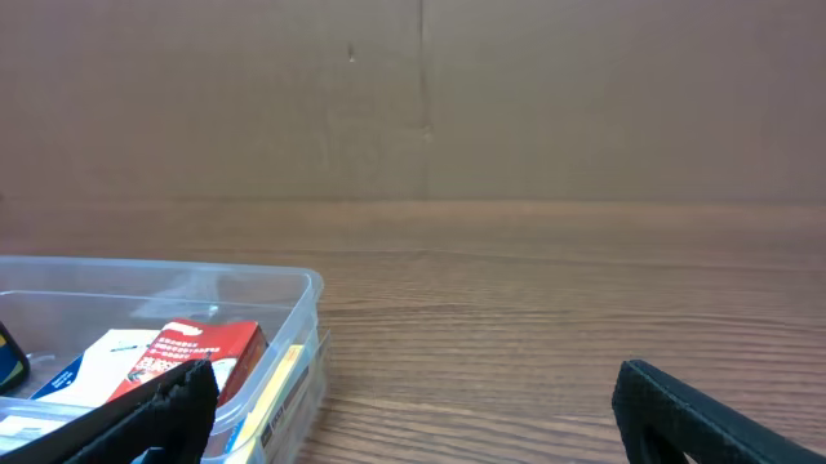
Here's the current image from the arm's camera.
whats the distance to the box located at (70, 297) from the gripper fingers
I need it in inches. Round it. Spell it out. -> fifteen inches
